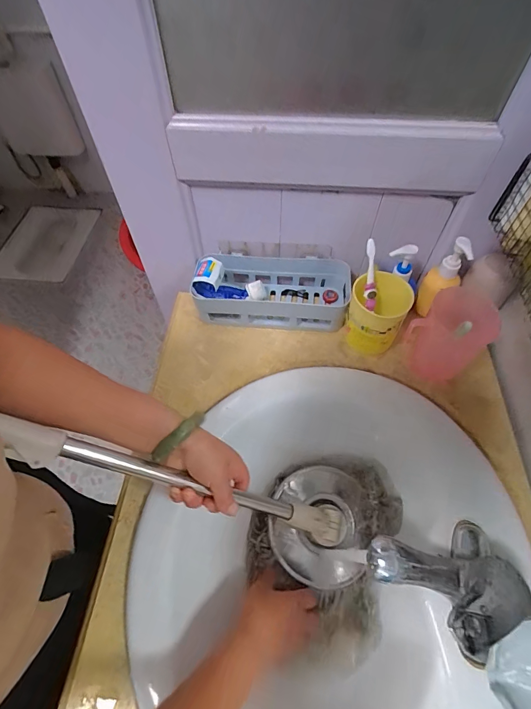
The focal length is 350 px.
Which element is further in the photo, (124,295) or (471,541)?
(124,295)

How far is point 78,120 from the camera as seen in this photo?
4.813 ft

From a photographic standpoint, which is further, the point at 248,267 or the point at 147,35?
the point at 248,267

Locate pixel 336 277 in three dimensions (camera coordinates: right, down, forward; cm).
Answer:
(12.2, -13.3, 60.8)

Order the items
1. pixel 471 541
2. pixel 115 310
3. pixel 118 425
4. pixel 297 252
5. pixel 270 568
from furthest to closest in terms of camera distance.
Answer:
pixel 115 310 > pixel 297 252 > pixel 270 568 > pixel 471 541 > pixel 118 425

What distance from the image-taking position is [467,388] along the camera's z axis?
501 mm

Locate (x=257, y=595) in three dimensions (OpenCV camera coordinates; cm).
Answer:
(-0.9, 28.4, 41.6)

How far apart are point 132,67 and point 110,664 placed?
63.3cm

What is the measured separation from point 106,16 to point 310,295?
0.437 m

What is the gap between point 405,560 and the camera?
36.0 cm

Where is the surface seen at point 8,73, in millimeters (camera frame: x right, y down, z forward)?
(-994, -1086, 1364)

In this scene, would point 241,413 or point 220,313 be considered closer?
point 241,413

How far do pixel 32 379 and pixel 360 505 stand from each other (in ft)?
1.451

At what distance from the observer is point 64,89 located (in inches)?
54.37

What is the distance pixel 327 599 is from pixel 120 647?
10.26 inches

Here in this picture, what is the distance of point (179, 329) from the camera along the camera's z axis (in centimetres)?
59.8

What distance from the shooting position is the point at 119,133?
1.464ft

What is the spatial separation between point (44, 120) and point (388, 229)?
5.450 ft

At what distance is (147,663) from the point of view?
357mm

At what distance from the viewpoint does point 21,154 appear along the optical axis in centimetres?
161.8

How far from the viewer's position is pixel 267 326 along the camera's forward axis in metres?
0.597

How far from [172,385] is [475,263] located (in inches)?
19.42

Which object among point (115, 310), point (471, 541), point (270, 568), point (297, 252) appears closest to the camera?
point (471, 541)
